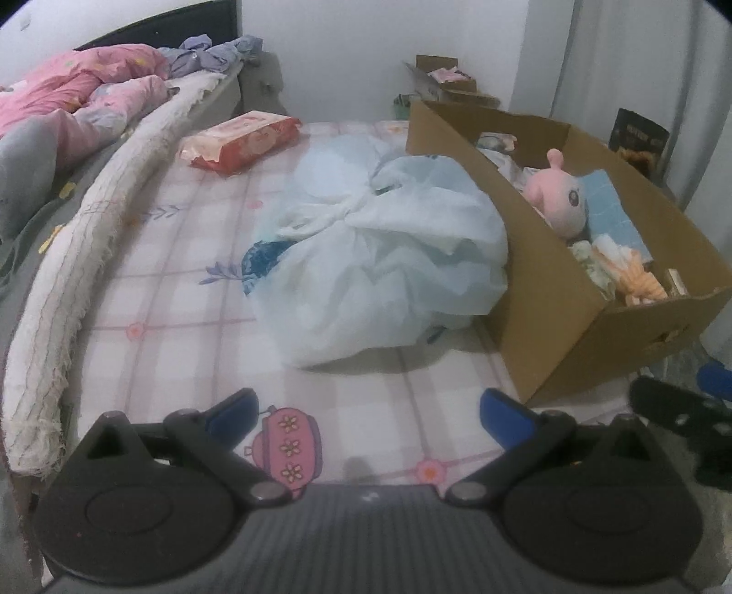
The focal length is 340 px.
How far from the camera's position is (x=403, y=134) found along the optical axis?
22.80 inches

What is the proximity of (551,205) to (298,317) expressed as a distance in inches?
11.20

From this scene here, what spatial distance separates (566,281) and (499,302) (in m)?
0.08

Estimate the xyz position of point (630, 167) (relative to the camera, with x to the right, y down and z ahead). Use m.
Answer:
(0.337, -0.188, 0.320)

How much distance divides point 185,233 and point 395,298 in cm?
28.2

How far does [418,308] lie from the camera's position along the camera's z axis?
229 mm

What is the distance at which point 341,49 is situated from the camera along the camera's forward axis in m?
1.47

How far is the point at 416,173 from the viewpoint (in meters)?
0.24

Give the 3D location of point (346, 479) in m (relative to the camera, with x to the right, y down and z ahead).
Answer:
(-0.016, 0.105, 0.196)

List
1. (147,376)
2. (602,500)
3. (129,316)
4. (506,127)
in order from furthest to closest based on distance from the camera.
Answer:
(506,127) → (129,316) → (147,376) → (602,500)

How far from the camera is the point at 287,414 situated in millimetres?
224

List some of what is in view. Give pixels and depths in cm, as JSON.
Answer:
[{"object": "bed", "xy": [174, 291], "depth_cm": 29.4}]

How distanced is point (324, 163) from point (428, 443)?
0.24m

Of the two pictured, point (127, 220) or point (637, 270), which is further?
point (127, 220)

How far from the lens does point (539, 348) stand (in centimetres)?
20.8

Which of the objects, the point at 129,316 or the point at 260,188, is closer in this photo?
the point at 129,316

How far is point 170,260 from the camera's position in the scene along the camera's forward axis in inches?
12.63

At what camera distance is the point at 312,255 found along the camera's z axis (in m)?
0.23
